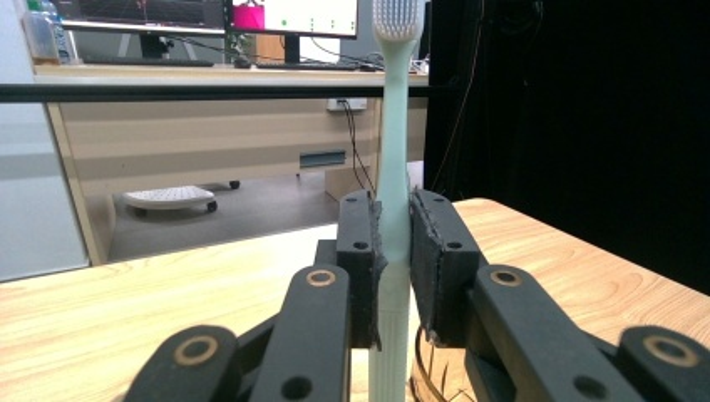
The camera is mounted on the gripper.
20 inches — is point <121, 270> closer than that to the camera? Yes or no?

Yes.

How far apart are the toothbrush at <391, 193> and point <37, 44> in real space, point to point in inches? Answer in a sentence.

My estimate is 57.3 inches.

The toothbrush at <391, 193> is less than 2 inches from camera, true? Yes or no?

No.

